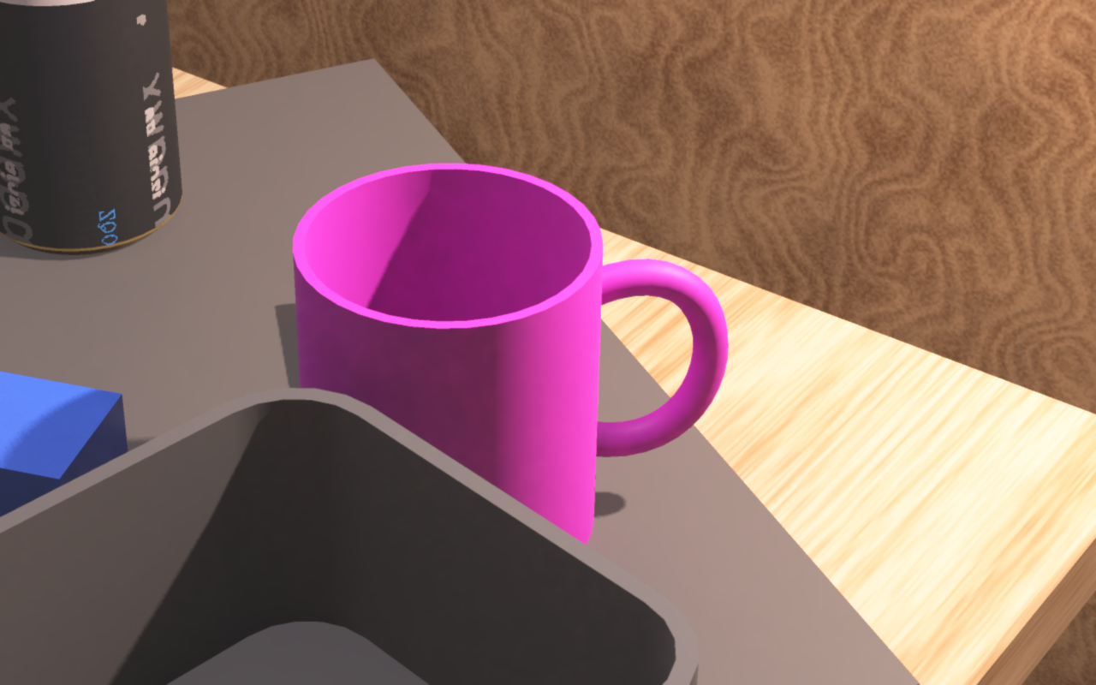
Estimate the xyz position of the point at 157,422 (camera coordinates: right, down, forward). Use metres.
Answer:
(-0.116, 0.024, 0.710)

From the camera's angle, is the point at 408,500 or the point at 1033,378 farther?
the point at 1033,378

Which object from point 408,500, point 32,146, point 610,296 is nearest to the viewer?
point 408,500

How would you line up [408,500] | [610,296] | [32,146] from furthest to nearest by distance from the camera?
1. [32,146]
2. [610,296]
3. [408,500]

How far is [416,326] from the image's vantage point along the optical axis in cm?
59.3

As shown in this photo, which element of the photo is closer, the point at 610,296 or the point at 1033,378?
the point at 610,296

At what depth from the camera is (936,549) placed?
66.8 cm

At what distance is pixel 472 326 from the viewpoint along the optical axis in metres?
0.59

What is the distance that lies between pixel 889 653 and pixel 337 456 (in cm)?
15.5

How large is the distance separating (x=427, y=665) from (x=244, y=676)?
0.156 ft

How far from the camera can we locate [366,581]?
24.28 inches

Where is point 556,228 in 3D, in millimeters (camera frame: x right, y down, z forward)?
(2, -31, 652)

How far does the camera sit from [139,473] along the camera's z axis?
0.57 meters

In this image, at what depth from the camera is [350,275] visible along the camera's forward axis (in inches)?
26.04

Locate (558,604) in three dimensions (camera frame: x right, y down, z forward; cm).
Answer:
(0.2, 6.1, 55.7)

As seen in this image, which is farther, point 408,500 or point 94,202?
point 94,202

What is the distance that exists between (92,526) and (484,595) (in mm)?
95

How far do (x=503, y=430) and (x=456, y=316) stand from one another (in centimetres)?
7.8

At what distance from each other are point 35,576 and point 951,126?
55.1 centimetres

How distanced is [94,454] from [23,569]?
114 mm

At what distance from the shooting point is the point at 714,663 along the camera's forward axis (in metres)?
0.63

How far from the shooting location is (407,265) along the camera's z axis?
0.67 m

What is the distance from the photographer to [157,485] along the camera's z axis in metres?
0.58
